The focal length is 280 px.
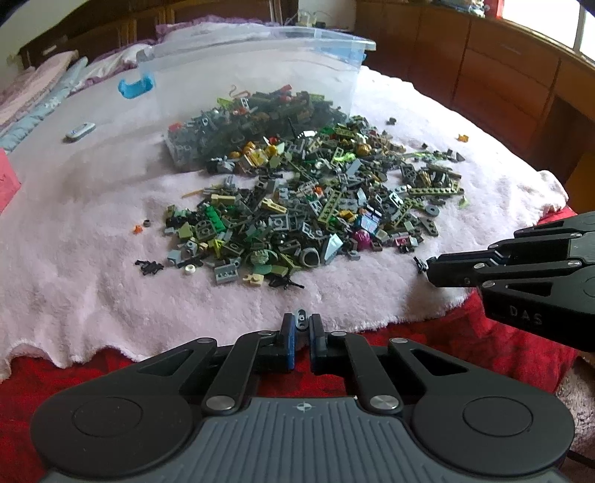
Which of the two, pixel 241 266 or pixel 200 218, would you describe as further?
pixel 200 218

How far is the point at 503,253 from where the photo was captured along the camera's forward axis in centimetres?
15.8

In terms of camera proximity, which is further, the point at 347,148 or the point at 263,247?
the point at 347,148

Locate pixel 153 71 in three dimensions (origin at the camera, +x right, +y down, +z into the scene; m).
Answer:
(-0.138, -0.168, 0.186)

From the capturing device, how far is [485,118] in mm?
1015

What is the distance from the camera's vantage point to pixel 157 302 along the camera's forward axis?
0.181 meters

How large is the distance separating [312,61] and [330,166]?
0.424ft

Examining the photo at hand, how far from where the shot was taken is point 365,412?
2.19 inches

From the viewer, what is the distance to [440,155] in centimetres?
33.4

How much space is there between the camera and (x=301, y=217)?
23.6 cm

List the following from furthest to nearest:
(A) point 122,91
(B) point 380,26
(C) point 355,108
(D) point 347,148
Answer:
(B) point 380,26
(C) point 355,108
(D) point 347,148
(A) point 122,91

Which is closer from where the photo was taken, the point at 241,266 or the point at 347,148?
the point at 241,266

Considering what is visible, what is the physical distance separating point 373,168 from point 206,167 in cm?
18.6

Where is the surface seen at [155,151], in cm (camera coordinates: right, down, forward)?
(-20.4, -14.2, 32.3)

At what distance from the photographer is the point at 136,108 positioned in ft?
1.525

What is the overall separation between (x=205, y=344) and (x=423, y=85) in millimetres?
1751

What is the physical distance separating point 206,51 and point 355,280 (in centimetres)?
24.2

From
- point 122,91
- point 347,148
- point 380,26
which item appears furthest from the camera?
point 380,26

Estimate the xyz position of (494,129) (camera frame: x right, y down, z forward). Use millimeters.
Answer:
(898, -597, 994)

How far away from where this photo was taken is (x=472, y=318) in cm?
17.7

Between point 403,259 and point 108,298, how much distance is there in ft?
0.785

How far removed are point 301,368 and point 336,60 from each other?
1.073ft

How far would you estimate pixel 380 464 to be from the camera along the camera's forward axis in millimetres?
39
